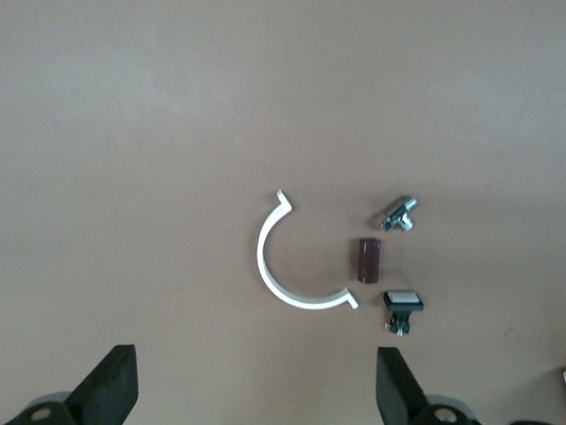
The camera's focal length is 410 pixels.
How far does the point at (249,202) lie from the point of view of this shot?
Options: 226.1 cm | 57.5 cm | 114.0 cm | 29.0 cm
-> 57.5 cm
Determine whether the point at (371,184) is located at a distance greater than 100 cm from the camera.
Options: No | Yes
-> No
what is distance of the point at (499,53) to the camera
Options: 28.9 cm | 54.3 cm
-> 54.3 cm
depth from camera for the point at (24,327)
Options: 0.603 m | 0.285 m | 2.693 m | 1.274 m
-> 0.603 m
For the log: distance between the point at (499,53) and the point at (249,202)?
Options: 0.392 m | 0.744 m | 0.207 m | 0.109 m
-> 0.392 m
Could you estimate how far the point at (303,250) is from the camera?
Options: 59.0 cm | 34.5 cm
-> 59.0 cm
